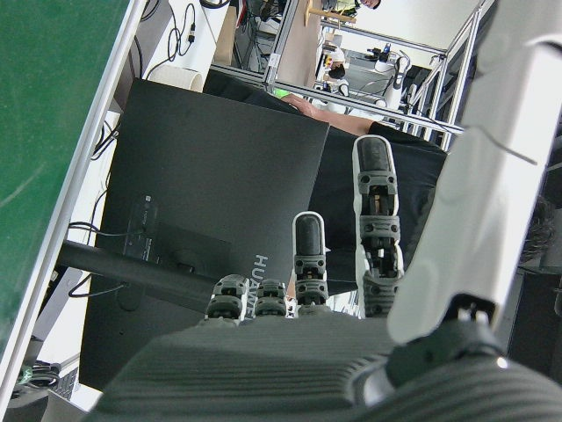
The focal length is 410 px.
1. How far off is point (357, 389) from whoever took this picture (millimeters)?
Roughly 69 millimeters from the viewpoint.
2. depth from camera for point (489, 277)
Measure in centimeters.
It's about 6.9 centimeters away.
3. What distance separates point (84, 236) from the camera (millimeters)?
The depth is 769 millimeters.
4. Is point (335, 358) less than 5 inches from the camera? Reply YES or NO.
YES
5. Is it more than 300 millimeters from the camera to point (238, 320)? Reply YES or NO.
NO
